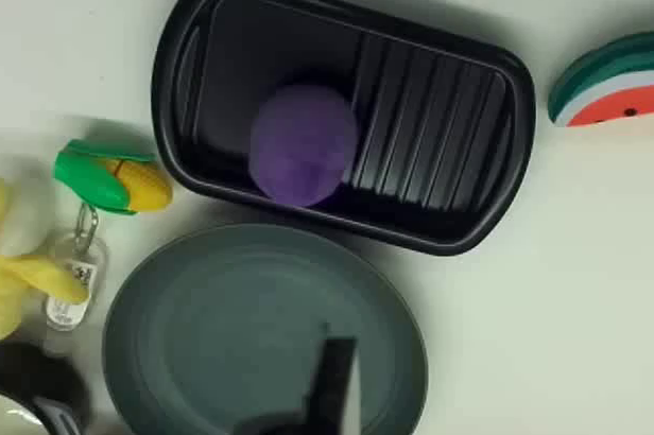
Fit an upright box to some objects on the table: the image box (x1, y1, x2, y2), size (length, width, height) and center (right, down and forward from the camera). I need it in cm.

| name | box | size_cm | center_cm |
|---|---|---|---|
| corn keychain | [45, 139, 172, 355] | [19.0, 7.4, 4.0] | [-18.4, 2.4, 60.2] |

